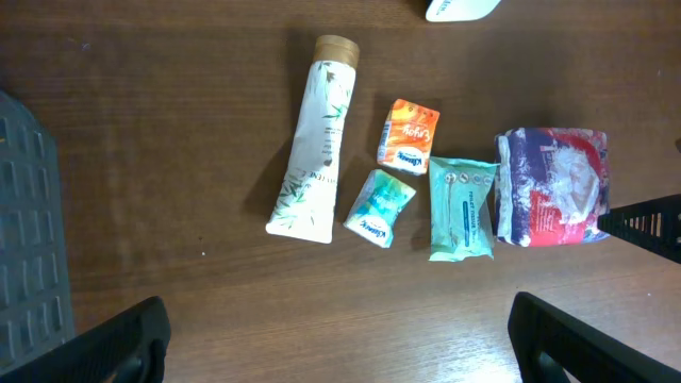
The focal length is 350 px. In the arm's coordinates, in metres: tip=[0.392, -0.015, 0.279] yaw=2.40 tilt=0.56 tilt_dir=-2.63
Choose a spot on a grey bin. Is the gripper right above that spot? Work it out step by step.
Grey bin: at (36, 313)
Where the gripper would land: (288, 241)
Gap right in the image: about -0.195 m
Gap up in the image: about -0.050 m
Image right, in the arm's axes = (cos(yaw), sin(yaw)) = (cos(2.40), sin(2.40)) = (-0.737, 0.675)
Image up, in the arm's axes = (-sin(yaw), cos(yaw)) = (-0.675, -0.737)
Move = gap right * image right + gap up * image up = -0.195 * (-0.737, 0.675) + (-0.050) * (-0.675, -0.737) = (0.177, -0.095) m
Target = tip + move = (0.392, -0.015) + (0.177, -0.095) = (0.569, -0.110) m
Length of the move = sqrt(0.177^2 + (-0.095)^2) = 0.201 m
Lined up (within 0.02 m)? 0.201 >= 0.02, so no
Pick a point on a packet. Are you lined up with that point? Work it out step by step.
Packet: at (386, 195)
Where the gripper would land: (288, 241)
Gap right in the image: about 0.100 m
Gap up in the image: about 0.051 m
Image right, in the arm's axes = (cos(yaw), sin(yaw)) = (cos(2.40), sin(2.40)) = (-0.737, 0.675)
Image up, in the arm's axes = (-sin(yaw), cos(yaw)) = (-0.675, -0.737)
Move = gap right * image right + gap up * image up = 0.100 * (-0.737, 0.675) + 0.051 * (-0.675, -0.737) = (-0.108, 0.030) m
Target = tip + move = (0.392, -0.015) + (-0.108, 0.030) = (0.284, 0.015) m
Length of the move = sqrt((-0.108)^2 + 0.030^2) = 0.112 m
Lined up (within 0.02 m)? 0.112 >= 0.02, so no
